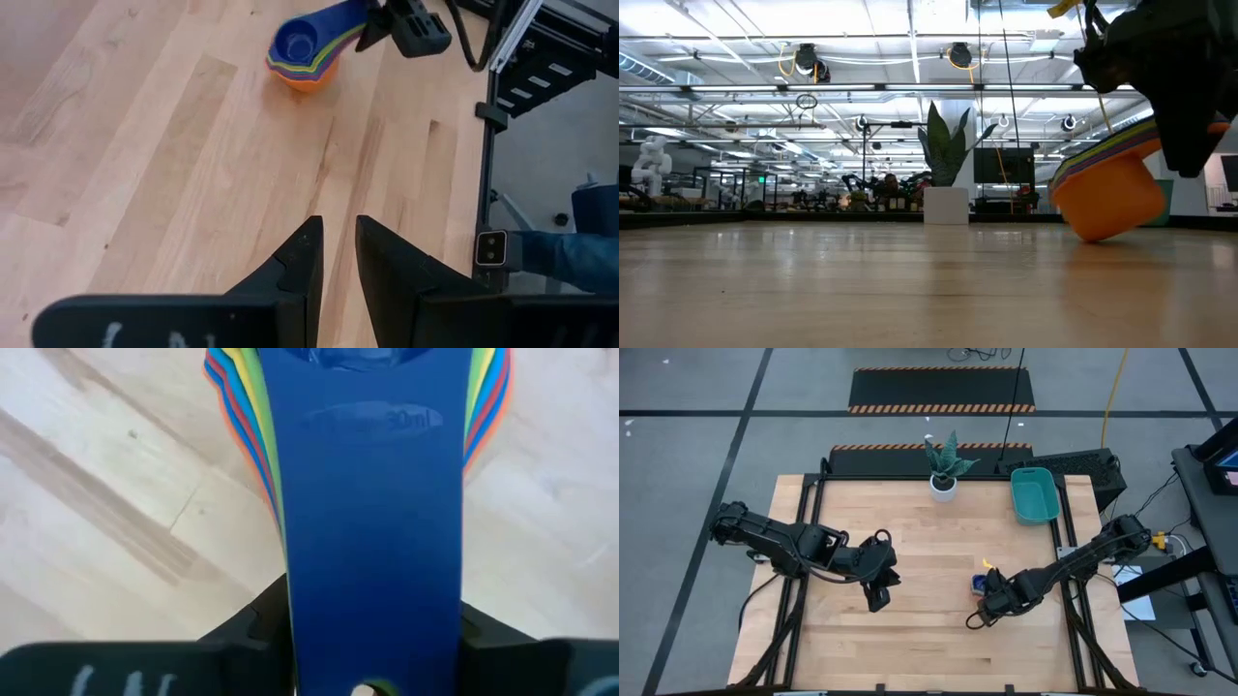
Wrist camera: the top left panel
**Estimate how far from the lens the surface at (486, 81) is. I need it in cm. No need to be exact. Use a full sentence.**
The distance between the lens and the surface at (486, 81) is 51 cm.

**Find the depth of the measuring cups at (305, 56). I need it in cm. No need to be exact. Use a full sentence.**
Along the camera's viewing axis, the measuring cups at (305, 56) is 35 cm out.

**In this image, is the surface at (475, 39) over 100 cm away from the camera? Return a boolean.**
false

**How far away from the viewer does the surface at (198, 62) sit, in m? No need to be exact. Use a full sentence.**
Looking through the camera, the surface at (198, 62) is about 0.40 m away.

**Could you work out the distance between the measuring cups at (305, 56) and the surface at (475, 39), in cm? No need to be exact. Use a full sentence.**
The vector from the measuring cups at (305, 56) to the surface at (475, 39) has a length of 35 cm.

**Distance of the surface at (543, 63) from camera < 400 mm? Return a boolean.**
false

